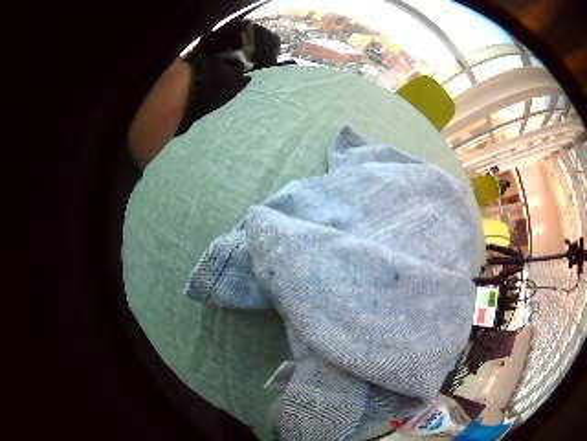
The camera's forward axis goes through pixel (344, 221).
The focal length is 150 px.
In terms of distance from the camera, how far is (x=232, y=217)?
8.2 centimetres

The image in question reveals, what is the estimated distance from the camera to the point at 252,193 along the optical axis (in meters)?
0.094

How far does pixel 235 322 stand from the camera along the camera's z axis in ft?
0.181

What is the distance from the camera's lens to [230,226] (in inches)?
3.13
